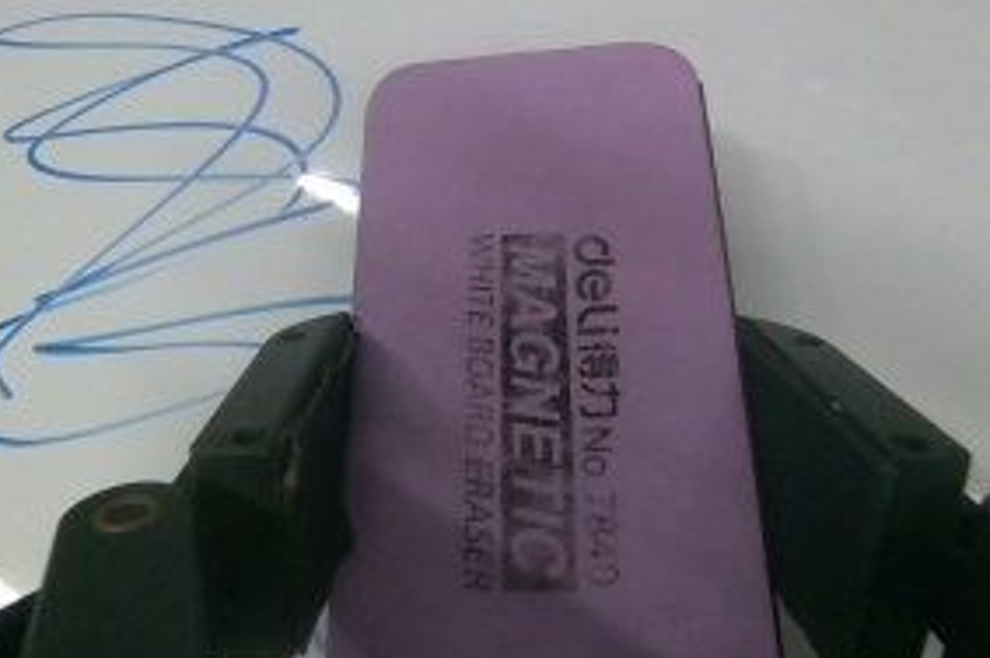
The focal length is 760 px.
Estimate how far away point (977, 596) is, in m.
0.063
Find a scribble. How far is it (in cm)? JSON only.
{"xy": [204, 162], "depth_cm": 15.3}
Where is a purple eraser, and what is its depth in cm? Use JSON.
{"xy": [554, 607], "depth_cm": 7.9}
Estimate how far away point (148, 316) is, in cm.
14.1
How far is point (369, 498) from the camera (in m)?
0.086
